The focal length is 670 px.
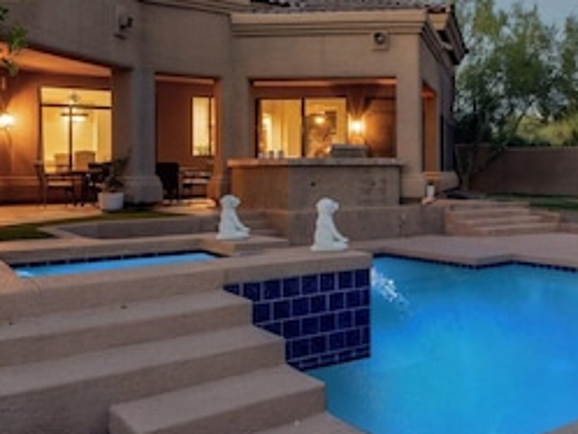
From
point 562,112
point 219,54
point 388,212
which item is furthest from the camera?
point 562,112

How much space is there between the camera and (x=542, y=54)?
24412 mm

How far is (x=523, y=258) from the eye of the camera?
10.3m

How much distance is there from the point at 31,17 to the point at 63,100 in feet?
19.7

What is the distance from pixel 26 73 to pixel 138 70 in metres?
3.51

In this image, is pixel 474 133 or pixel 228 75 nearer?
pixel 228 75

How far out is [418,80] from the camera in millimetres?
15734

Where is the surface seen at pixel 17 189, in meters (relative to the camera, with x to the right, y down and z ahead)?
(-5.97, -0.75, 17.60)

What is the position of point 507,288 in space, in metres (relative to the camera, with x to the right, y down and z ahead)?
(3.12, 1.03, 9.19)

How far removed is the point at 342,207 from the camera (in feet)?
40.9

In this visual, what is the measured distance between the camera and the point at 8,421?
392 centimetres

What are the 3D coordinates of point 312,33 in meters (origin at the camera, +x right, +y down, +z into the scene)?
(0.64, -4.36, 15.90)

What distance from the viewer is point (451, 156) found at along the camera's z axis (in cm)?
2492

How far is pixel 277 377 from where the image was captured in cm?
432

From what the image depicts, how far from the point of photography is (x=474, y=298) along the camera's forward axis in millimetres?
8889

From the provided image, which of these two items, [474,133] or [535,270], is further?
[474,133]

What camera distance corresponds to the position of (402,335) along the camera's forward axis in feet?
24.5

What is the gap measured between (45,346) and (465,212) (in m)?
10.5

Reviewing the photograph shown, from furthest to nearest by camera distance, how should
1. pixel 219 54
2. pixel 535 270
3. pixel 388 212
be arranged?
pixel 219 54 → pixel 388 212 → pixel 535 270

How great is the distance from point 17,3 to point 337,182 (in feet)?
18.9

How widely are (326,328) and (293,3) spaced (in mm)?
15778

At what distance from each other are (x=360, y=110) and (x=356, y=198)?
7582mm

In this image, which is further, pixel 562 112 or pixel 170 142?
pixel 562 112
